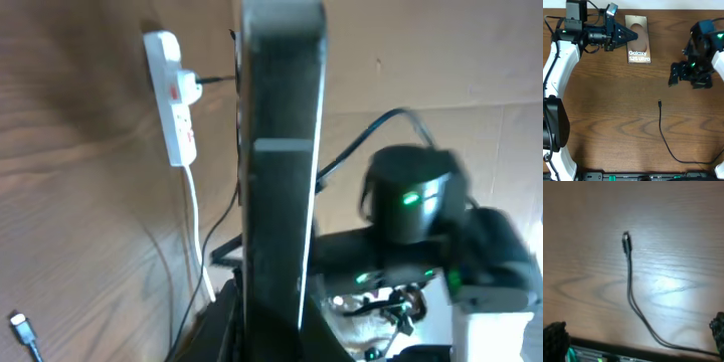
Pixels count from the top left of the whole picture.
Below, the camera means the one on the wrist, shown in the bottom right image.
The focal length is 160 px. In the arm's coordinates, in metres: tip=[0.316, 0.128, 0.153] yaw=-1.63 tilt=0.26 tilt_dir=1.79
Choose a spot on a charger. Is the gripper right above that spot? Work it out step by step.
Charger: pixel (626, 241)
Going straight down, the gripper lands at: (661, 242)
Gap right in the image ≈ -0.053 m
Gap up in the image ≈ -0.002 m
Image right, in the arm's axes = (cos(yaw), sin(yaw)) = (cos(-1.63), sin(-1.63)) = (-0.059, -0.998)
Image up, in the arm's axes = (-sin(yaw), cos(yaw)) = (0.998, -0.059)
Move = gap right × image right + gap up × image up = -0.053 × (-0.059, -0.998) + (-0.002) × (0.998, -0.059) = (0.001, 0.053) m
Target = tip + move = (0.316, 0.128) + (0.001, 0.053) = (0.317, 0.181) m
Length of the move = √(0.001² + 0.053²) = 0.053 m
Lined up (within 0.02 m)? 0.053 ≥ 0.02, so no
